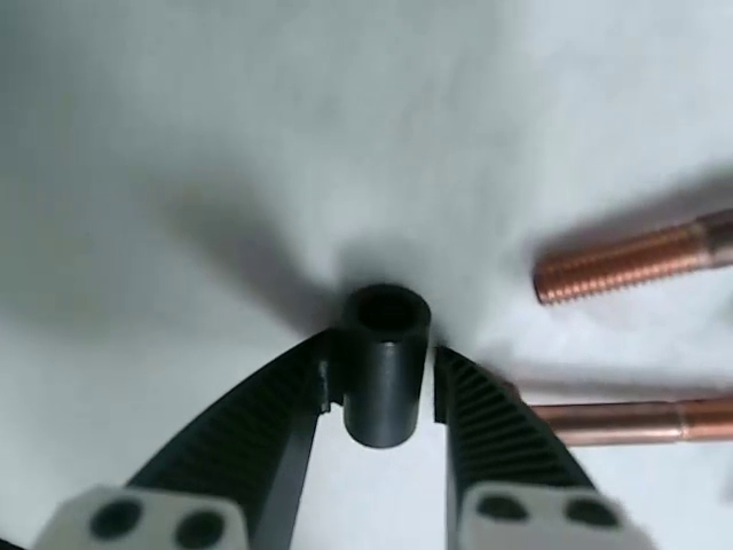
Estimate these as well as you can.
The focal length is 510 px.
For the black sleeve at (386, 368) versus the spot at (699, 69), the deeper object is the black sleeve at (386, 368).
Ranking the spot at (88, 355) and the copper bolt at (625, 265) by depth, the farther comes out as the spot at (88, 355).
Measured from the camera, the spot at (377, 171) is 8.8 centimetres away.
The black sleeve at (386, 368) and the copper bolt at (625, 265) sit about 4.9 centimetres from each other.
